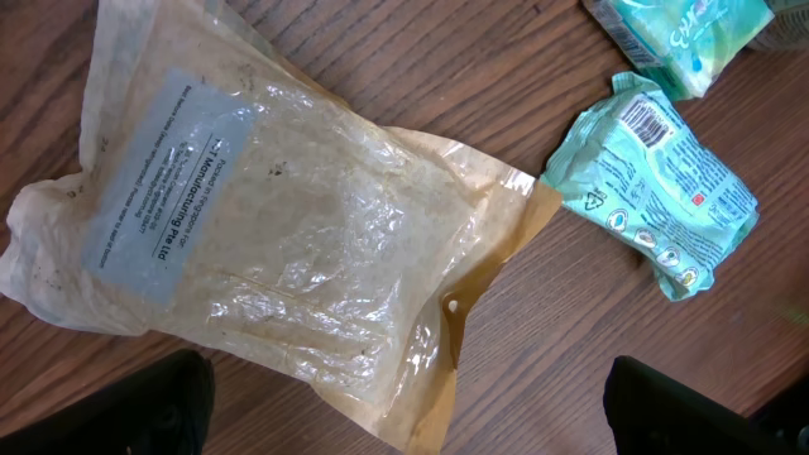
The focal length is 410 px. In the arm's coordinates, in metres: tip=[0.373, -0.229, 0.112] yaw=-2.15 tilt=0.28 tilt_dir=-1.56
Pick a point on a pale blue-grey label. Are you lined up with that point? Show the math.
Pale blue-grey label: at (158, 200)
Going straight down, the gripper lands at: (358, 252)
Gap right in the image ≈ -0.069 m
Gap up in the image ≈ 0.028 m
Image right, in the arm's axes = (cos(yaw), sin(yaw)) = (cos(-2.15), sin(-2.15)) = (-0.547, -0.837)
Image up, in the arm's axes = (-sin(yaw), cos(yaw)) = (0.837, -0.547)
Move = gap right × image right + gap up × image up = -0.069 × (-0.547, -0.837) + 0.028 × (0.837, -0.547) = (0.061, 0.042) m
Target = tip + move = (0.373, -0.229) + (0.061, 0.042) = (0.434, -0.187) m
Distance to move = √(0.061² + 0.042²) = 0.074 m
Lined up (within 0.02 m)? 0.074 ≥ 0.02, so no
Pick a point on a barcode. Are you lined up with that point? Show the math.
Barcode: at (647, 124)
Going straight down, the gripper lands at: (358, 252)
Gap right in the image ≈ 0.147 m
Gap up in the image ≈ 0.051 m
Image right, in the arm's axes = (cos(yaw), sin(yaw)) = (cos(-2.15), sin(-2.15)) = (-0.547, -0.837)
Image up, in the arm's axes = (-sin(yaw), cos(yaw)) = (0.837, -0.547)
Move = gap right × image right + gap up × image up = 0.147 × (-0.547, -0.837) + 0.051 × (0.837, -0.547) = (-0.038, -0.151) m
Target = tip + move = (0.373, -0.229) + (-0.038, -0.151) = (0.335, -0.380) m
Distance to move = √((-0.038)² + (-0.151)²) = 0.156 m
Lined up (within 0.02 m)? 0.156 ≥ 0.02, so no
